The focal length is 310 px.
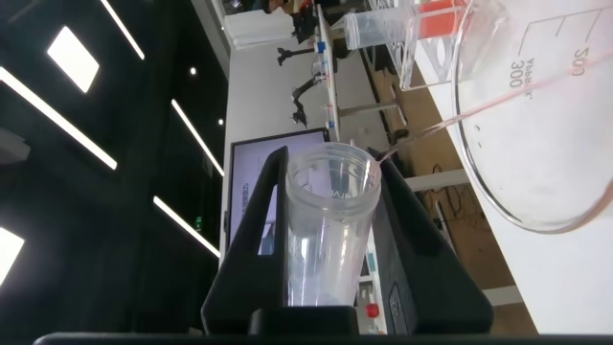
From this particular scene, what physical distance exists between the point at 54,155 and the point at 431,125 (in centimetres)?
390.5

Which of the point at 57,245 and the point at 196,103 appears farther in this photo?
the point at 196,103

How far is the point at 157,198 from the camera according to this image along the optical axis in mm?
4669

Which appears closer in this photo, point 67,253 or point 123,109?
point 67,253

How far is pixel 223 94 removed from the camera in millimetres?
6571

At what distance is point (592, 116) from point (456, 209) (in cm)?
224.7

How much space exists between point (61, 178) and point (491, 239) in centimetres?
416.1

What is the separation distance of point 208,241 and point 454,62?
5.819 m

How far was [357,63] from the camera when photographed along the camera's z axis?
14.760 feet

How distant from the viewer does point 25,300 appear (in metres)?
3.023

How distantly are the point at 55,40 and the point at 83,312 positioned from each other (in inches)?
121.32

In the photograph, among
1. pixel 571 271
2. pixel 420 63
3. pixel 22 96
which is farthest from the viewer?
pixel 22 96

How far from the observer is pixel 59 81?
357.5 cm

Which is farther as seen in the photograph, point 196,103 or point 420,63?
point 196,103

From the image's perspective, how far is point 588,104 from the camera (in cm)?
18.6

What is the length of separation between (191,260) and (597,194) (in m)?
5.565

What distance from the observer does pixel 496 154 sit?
0.954 feet

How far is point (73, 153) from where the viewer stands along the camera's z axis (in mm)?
3612

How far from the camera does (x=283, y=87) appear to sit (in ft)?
14.129

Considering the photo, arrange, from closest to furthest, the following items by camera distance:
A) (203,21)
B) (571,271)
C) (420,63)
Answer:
(571,271)
(420,63)
(203,21)

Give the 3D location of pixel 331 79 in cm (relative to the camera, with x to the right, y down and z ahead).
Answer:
(25.1, -75.9, 253.6)

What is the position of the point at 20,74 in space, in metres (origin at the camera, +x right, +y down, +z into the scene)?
(-2.947, -1.022, 3.214)

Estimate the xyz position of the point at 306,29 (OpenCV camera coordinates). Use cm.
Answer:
(5.8, -146.8, 317.8)
